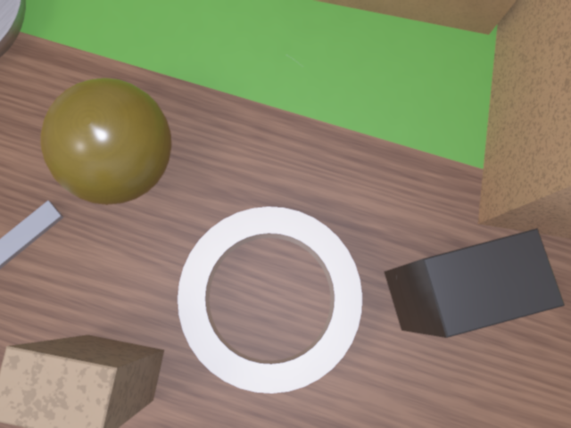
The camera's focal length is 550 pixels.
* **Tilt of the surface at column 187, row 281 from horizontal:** 0 deg
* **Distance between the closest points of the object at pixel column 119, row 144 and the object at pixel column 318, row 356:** 4 cm
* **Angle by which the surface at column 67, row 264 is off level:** 0 deg
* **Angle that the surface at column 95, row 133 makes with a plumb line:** 80 deg
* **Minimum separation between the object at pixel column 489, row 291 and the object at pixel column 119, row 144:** 15 cm
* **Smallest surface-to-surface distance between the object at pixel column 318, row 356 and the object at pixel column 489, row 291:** 2 cm
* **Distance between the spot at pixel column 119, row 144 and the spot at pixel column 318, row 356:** 16 cm
